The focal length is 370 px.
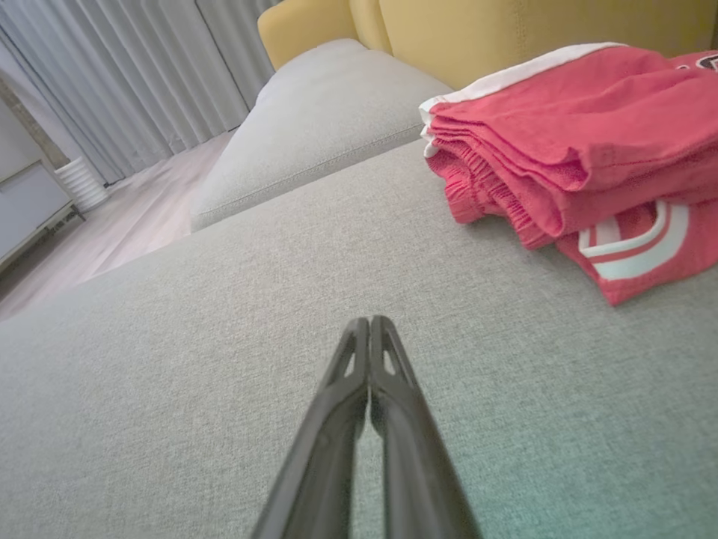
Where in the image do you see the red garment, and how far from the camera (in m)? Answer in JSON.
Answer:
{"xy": [603, 150], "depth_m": 0.153}

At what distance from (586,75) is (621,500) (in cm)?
24.8

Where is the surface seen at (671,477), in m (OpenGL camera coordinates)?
(0.105, -0.069, -0.112)

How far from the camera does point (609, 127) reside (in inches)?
6.97

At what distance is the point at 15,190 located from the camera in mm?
2380

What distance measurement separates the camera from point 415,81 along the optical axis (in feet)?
2.513

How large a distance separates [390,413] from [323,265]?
0.639 ft

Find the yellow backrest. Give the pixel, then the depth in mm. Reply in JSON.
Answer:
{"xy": [523, 29], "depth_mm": 506}

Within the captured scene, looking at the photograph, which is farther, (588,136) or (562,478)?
(588,136)

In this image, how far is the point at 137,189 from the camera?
305.4 cm

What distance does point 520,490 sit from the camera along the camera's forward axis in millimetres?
124

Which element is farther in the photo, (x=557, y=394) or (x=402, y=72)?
(x=402, y=72)

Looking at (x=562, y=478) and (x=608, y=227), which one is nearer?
(x=562, y=478)

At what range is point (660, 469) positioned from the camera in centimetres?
11.5

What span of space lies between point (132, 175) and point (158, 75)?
102.4 centimetres

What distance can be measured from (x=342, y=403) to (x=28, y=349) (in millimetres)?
418

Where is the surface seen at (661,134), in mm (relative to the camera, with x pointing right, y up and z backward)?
(136, 61, -164)

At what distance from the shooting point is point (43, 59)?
3.163 meters

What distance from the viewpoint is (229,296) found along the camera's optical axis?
0.275 metres
